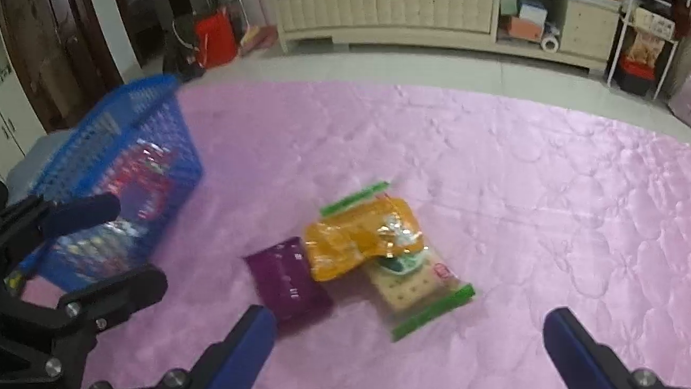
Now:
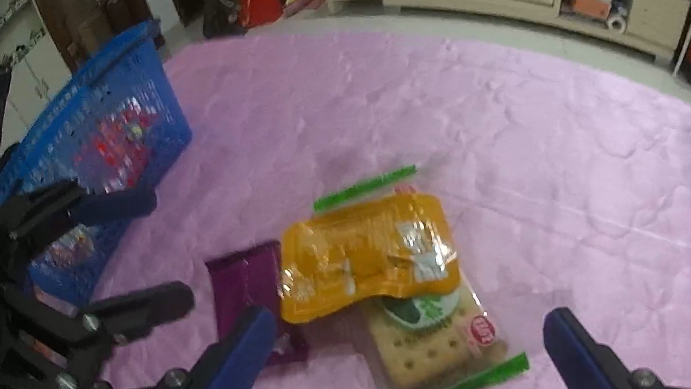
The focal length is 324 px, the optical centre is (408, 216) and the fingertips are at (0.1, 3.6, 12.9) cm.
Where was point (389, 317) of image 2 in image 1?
[384, 271]
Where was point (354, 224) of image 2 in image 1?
[353, 219]
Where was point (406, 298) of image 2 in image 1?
[393, 257]
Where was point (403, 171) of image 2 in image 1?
[379, 185]
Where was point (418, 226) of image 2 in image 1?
[395, 216]
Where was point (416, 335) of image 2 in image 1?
[402, 278]
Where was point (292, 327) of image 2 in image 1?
[318, 289]
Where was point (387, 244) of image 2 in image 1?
[377, 228]
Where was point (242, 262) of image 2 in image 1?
[274, 255]
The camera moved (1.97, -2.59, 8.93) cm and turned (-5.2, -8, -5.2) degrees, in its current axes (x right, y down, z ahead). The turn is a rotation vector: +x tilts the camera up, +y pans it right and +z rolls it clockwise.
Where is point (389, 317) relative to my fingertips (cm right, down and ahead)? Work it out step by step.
Match in image 1: (384, 271)
Lens distortion: small
With the camera's turn undone = (384, 271) rotated by (5.2, 8, 5.2) degrees = (426, 241)
Shift in y = 241 - 317 = -76 px
Pixels from centre = 241 - 216 = 25 px
Depth = (focal length × move down - pixels from centre × move ahead) / shift = (324 × (-2.59) - 25 × 8.93) / (-76) = (-839.16 - 223.25) / (-76) = -1062.41 / (-76) = 14.0 cm
Right of the camera ≈ -0.9 cm
Down from the camera ≈ 4.5 cm
Offset = (right, down, depth) - fingertips = (-0.9, 4.5, 14.0) - (0.1, 3.6, 12.9) = (-1.0, 0.9, 1.1) cm
If I closed now, would that point be between the fingertips? maybe
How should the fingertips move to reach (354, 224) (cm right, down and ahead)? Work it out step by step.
Match in image 1: (353, 219)
Lens distortion: small
With the camera's turn undone = (353, 219) rotated by (5.2, 8, 5.2) degrees = (400, 187)
Shift in x = 400 - 354 = 46 px
Pixels from centre = 400 - 408 = -8 px
Depth = (focal length × move right - pixels from centre × move ahead) / shift = (324 × 1.97 - (-8) × 8.93) / 46 = (638.28 - (-71.44)) / 46 = 709.72 / 46 = 15.4 cm
Right of the camera = (x - centre x) × depth / focal length = (354 - 408) × 15.4 / 324 = -2.6 cm
Down from the camera = (y - centre y) × depth / focal length = (224 - 216) × 15.4 / 324 = 0.4 cm
Offset = (right, down, depth) - fingertips = (-2.6, 0.4, 15.4) - (0.1, 3.6, 12.9) = (-2.7, -3.2, 2.5) cm
If I closed now, would that point be between the fingertips? no
